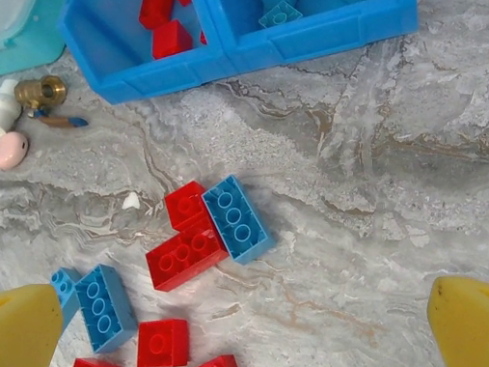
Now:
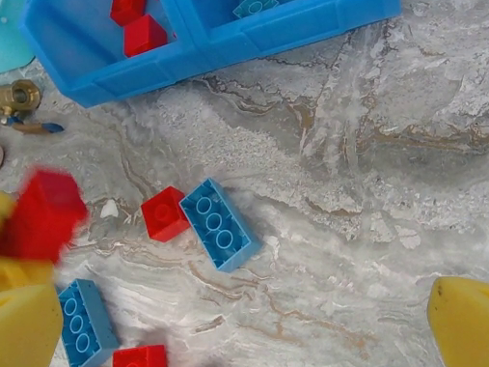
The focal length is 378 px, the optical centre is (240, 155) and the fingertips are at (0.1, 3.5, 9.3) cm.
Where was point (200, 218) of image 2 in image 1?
[220, 212]
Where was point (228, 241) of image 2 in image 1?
[245, 235]
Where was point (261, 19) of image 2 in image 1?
[287, 29]
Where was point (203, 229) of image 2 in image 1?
[223, 222]
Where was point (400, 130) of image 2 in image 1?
[413, 138]
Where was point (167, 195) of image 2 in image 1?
[190, 189]
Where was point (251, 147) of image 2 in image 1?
[270, 148]
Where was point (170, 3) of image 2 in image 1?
[203, 10]
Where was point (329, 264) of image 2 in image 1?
[342, 258]
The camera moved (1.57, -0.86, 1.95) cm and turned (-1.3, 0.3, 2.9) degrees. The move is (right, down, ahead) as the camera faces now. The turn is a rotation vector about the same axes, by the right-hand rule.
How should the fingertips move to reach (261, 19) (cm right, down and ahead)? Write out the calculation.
Match in image 1: (287, 29)
Lens distortion: small
Without the rotation = (287, 29) rotated by (1.3, -0.3, -2.9) degrees = (279, 17)
Shift in x = 279 - 261 = 18 px
Pixels from centre = 279 - 240 = 39 px
Depth = (focal length × move right - pixels from centre × move ahead) / shift = (378 × 1.57 - 39 × 1.95) / 18 = (593.46 - 76.05) / 18 = 517.41 / 18 = 28.7 cm
Right of the camera = (x - centre x) × depth / focal length = (261 - 240) × 28.7 / 378 = 1.6 cm
Down from the camera = (y - centre y) × depth / focal length = (19 - 155) × 28.7 / 378 = -10.3 cm
Offset = (right, down, depth) - fingertips = (1.6, -10.3, 28.7) - (0.1, 3.5, 9.3) = (1.5, -13.8, 19.4) cm
Would the fingertips close on that exact spot? no
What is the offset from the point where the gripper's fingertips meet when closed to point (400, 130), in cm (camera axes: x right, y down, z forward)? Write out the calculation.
Match in image 1: (413, 138)
Lens distortion: small
Without the rotation = (413, 138) rotated by (1.3, -0.3, -2.9) degrees = (410, 121)
Shift in x = 410 - 400 = 10 px
Pixels from centre = 410 - 240 = 170 px
Depth = (focal length × move right - pixels from centre × move ahead) / shift = (378 × 1.57 - 170 × 1.95) / 10 = (593.46 - 331.5) / 10 = 261.96 / 10 = 26.2 cm
Right of the camera = (x - centre x) × depth / focal length = (400 - 240) × 26.2 / 378 = 11.1 cm
Down from the camera = (y - centre y) × depth / focal length = (130 - 155) × 26.2 / 378 = -1.7 cm
Offset = (right, down, depth) - fingertips = (11.1, -1.7, 26.2) - (0.1, 3.5, 9.3) = (11.0, -5.2, 16.9) cm
Would the fingertips close on that exact spot? no
